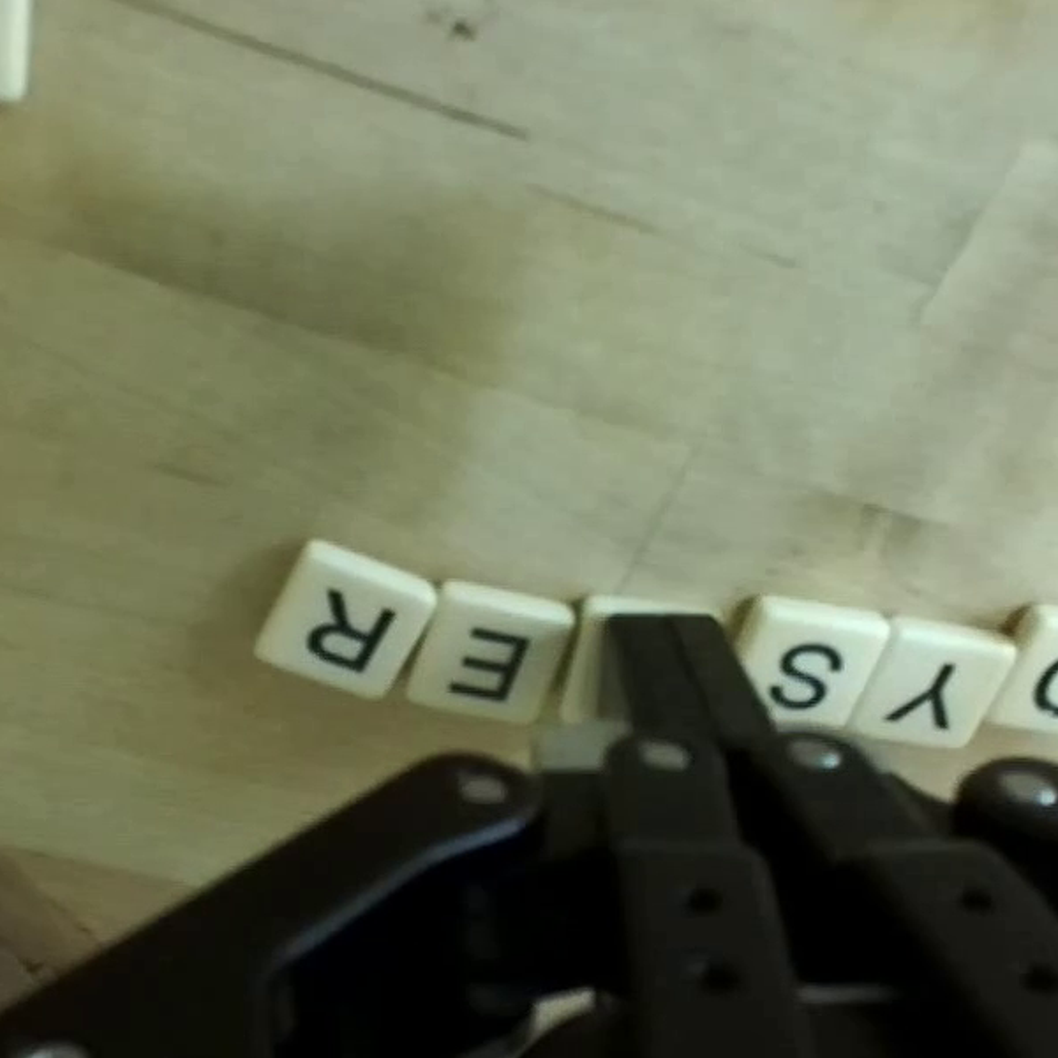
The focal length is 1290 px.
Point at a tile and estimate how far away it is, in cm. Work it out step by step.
Location: (346, 623)
Edges: (281, 594), (413, 649)
Span in the image = sqrt((413 - 281)^2 + (649 - 594)^2) = 143 px
Physical span ≈ 1.9 cm
Distance from the camera = focal length * physical span / span in the image = 1290 * 1.9 / 143 = 17.1 cm
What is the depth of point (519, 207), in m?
0.14
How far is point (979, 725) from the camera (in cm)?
18.6
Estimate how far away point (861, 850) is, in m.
0.10
